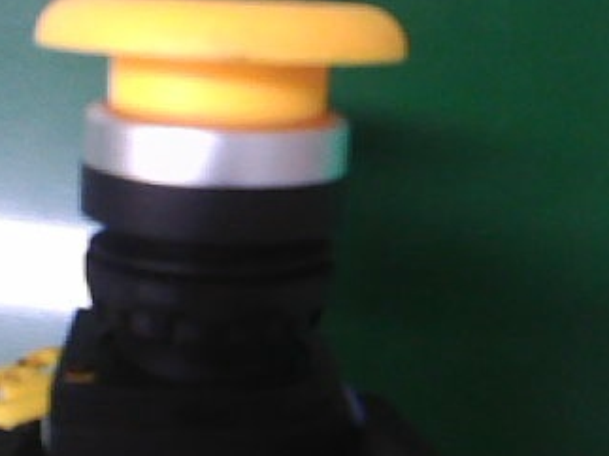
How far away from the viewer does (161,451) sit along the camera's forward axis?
0.089 m

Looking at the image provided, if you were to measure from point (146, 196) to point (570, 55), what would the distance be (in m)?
0.119

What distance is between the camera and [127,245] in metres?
0.091

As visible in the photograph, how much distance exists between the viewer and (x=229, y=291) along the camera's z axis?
0.088 meters

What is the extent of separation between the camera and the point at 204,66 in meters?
0.088

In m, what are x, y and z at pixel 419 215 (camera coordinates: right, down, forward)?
(0.021, -0.002, 0.178)

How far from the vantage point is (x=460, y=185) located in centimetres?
17.9

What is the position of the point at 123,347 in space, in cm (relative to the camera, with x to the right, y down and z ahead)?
(-1.9, 1.2, 9.5)

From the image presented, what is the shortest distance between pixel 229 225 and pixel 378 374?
0.307 feet

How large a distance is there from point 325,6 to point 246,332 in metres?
0.032

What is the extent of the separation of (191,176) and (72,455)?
2.9cm

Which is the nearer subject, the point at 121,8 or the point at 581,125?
the point at 121,8

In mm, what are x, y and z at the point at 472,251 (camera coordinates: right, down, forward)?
(31, 4, 178)

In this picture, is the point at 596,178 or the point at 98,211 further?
the point at 596,178

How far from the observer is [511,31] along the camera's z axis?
183 mm

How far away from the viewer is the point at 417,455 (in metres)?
0.094

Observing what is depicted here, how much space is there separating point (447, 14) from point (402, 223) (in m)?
0.041

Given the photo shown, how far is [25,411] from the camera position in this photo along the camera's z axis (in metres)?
0.096

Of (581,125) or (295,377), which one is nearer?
(295,377)

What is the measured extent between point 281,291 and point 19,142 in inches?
3.95

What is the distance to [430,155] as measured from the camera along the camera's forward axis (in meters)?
0.179
